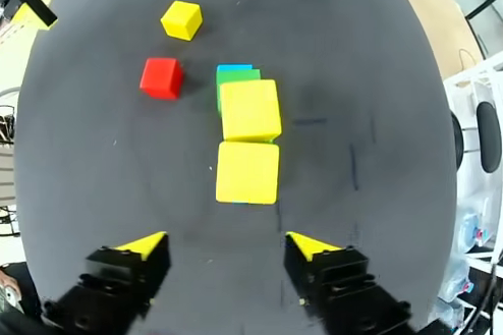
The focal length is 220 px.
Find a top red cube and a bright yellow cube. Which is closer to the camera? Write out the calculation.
Top red cube: at (161, 79), depth ≈ 17.3 cm
Bright yellow cube: at (249, 102), depth ≈ 10.9 cm
Comparison: 10.9 < 17.3
Closer to the camera: bright yellow cube
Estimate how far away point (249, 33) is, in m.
0.20
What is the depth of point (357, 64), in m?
0.20
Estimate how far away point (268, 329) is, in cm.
18.4
